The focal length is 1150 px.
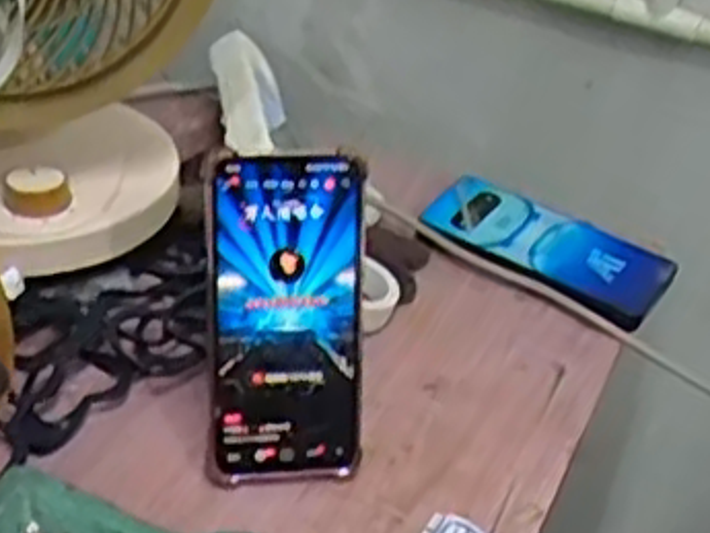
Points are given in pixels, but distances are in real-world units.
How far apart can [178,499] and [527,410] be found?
0.682 ft

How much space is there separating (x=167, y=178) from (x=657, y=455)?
63.6cm

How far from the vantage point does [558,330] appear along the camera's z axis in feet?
2.38

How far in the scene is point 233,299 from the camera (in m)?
0.56

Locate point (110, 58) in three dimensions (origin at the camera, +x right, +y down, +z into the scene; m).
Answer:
(-0.135, -0.115, 0.634)

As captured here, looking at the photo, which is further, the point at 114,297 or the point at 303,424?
the point at 114,297

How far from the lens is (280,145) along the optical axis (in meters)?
0.76

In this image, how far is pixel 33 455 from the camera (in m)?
0.59

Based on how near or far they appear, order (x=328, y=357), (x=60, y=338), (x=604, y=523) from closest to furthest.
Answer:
1. (x=328, y=357)
2. (x=60, y=338)
3. (x=604, y=523)

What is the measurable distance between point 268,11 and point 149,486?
567 millimetres

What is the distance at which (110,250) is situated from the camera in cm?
66.4

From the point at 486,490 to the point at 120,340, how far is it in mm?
220

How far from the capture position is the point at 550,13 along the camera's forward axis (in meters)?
0.96

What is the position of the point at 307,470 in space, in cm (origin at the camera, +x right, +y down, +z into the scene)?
(-2.4, 10.5, 59.2)

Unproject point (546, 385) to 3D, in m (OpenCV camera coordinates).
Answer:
(0.112, 0.071, 0.687)

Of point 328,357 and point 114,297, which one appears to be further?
point 114,297

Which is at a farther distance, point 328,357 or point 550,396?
point 550,396

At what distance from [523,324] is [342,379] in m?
0.18

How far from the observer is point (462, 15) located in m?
1.01

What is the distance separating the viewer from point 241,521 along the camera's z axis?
1.926ft

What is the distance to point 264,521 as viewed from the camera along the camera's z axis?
0.58m

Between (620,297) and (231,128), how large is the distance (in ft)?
0.92

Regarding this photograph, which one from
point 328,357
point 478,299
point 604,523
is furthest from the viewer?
point 604,523
